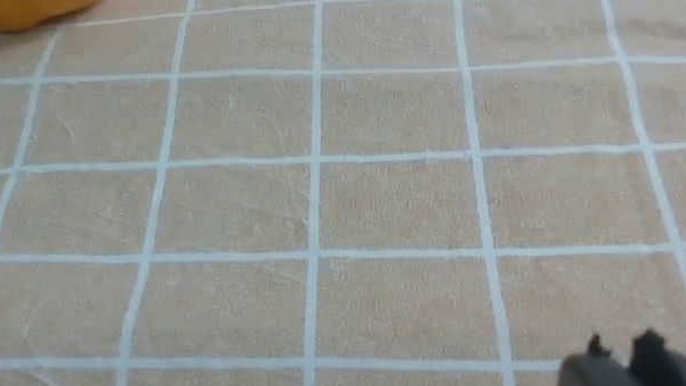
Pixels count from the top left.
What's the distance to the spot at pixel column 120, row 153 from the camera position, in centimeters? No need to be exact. About 32 cm.
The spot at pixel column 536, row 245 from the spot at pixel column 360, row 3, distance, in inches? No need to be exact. About 5 in.
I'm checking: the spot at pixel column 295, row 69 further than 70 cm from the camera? No.
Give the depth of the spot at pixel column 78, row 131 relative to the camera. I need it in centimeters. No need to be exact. About 33 cm.
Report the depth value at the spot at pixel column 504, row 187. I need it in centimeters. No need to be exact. About 30 cm.
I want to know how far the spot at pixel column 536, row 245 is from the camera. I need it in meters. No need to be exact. About 0.28 m.
